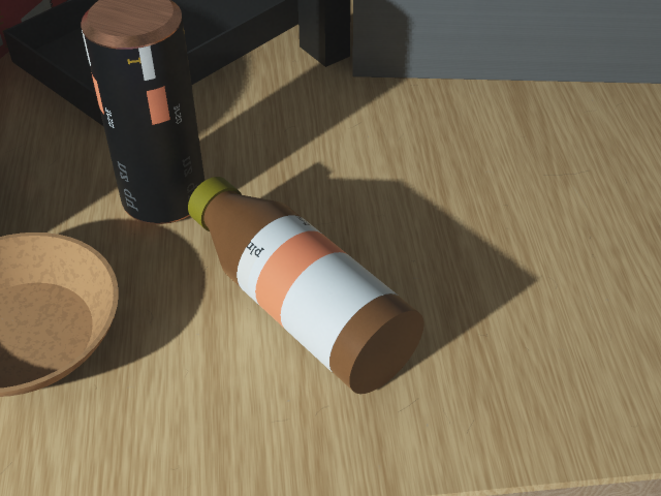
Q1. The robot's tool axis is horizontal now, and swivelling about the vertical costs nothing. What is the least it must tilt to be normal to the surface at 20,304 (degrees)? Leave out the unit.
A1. 90

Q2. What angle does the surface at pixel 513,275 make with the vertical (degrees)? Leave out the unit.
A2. 90

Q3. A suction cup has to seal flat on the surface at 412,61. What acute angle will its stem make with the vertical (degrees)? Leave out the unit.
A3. 90

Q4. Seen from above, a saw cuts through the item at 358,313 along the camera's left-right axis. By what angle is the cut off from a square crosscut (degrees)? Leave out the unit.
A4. 41

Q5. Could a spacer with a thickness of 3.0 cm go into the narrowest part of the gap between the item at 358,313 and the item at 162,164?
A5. no

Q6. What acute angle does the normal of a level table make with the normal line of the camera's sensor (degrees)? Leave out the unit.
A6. 44

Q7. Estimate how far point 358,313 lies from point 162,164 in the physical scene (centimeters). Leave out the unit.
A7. 15.7

